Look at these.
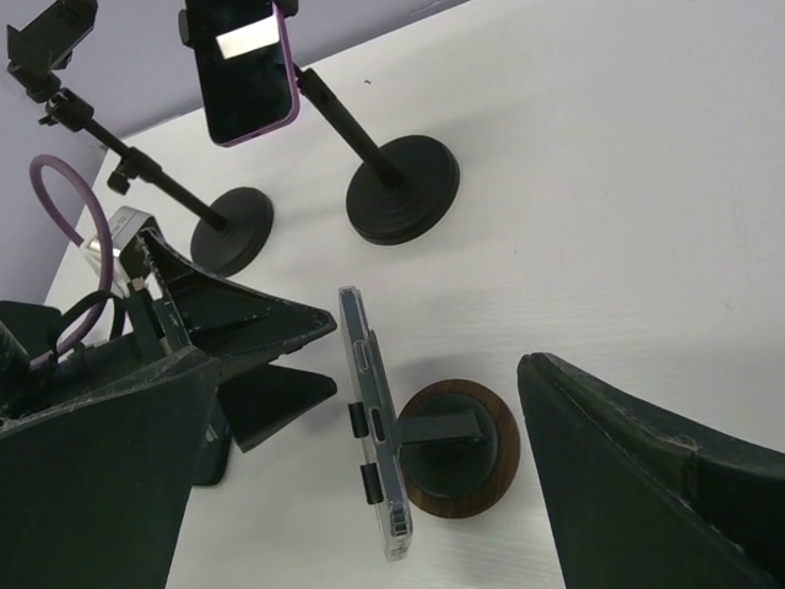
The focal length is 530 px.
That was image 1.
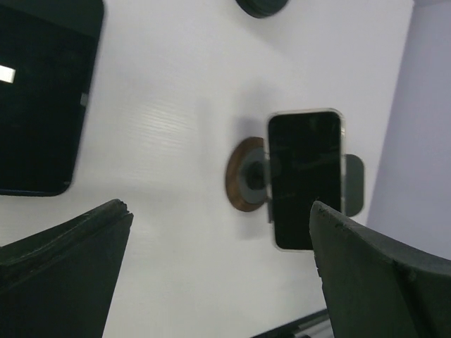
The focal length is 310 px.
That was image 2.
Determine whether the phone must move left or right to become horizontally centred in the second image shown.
left

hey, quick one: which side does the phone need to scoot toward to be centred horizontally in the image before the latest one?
right

